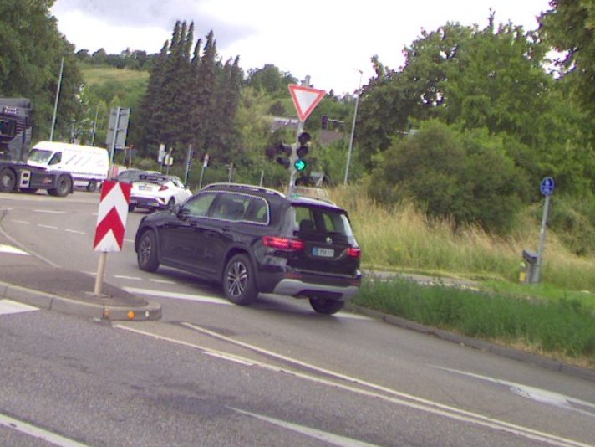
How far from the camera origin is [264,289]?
11.5 metres

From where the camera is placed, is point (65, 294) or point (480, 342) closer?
point (65, 294)

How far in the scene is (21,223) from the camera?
18730mm

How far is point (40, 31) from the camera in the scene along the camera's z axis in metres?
60.3

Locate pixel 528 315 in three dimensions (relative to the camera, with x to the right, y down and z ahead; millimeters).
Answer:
(3171, 1213, 12410)

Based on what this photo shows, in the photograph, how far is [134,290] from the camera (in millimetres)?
11108

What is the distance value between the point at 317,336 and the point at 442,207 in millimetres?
17130

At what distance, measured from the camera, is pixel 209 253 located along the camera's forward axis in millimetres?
12459

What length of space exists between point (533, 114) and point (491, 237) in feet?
32.5

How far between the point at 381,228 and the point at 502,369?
13547mm

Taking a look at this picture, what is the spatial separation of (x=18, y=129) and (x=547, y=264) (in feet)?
67.2

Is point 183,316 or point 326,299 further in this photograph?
point 326,299

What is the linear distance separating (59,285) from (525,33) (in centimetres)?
3089

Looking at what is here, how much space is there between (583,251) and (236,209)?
767 inches

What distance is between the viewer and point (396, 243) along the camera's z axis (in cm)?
2378

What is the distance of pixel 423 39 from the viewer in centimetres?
4826

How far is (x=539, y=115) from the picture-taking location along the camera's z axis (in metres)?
37.2

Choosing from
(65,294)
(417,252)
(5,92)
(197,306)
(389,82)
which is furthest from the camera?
(5,92)

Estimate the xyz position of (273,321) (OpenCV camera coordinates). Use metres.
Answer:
(-0.34, 1.21, 10.79)

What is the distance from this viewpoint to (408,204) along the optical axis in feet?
86.5

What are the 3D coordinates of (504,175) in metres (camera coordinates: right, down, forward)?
(6.47, -1.52, 27.78)

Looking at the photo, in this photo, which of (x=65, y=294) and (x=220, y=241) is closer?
(x=65, y=294)

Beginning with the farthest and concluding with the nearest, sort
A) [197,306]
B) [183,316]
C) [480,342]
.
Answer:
[480,342], [197,306], [183,316]
